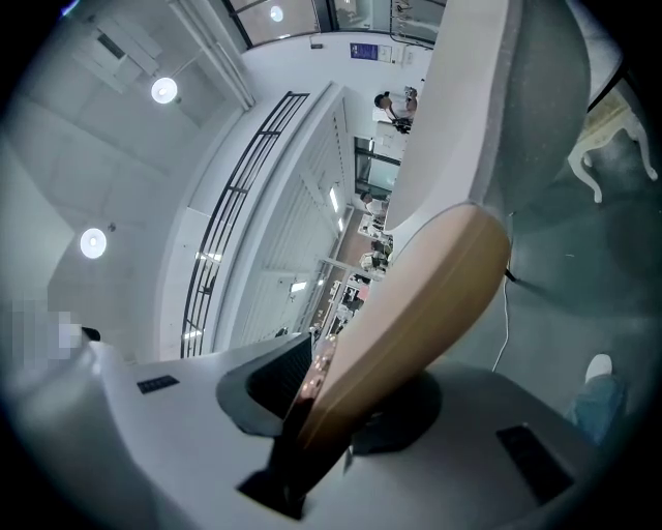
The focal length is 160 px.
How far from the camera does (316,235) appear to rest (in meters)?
3.461

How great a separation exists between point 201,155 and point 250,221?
6.563 feet

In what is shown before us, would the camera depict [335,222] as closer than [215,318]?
No

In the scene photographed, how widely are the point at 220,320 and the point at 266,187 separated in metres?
1.847

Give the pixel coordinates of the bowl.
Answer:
[497,105]

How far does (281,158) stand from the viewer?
174.3cm

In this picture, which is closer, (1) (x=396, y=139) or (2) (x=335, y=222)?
(1) (x=396, y=139)

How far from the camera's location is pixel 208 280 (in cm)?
202.6

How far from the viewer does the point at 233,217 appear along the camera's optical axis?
1982 millimetres

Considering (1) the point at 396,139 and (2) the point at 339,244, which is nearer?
(1) the point at 396,139

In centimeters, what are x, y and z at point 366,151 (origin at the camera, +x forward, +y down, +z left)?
(330.5, -271.8, -84.6)

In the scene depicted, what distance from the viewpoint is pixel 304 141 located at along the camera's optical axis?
1730mm

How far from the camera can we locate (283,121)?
1943 millimetres

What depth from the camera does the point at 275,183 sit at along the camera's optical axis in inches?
68.86

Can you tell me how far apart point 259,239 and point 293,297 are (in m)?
1.938

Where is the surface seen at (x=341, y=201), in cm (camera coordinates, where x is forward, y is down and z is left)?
(371.2, -152.7, -24.5)

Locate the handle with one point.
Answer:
(414,322)

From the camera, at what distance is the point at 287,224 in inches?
99.11

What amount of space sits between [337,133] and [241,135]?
6.266ft
